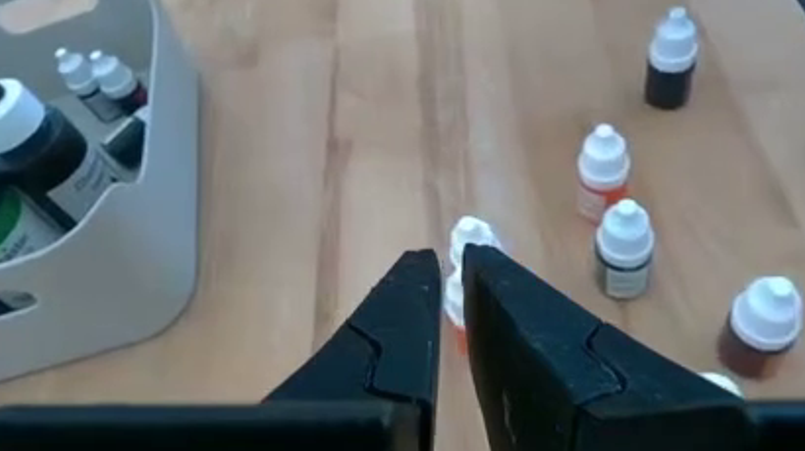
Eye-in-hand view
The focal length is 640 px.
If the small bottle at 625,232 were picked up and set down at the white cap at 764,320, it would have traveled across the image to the right.
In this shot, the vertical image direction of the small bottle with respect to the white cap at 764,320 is up.
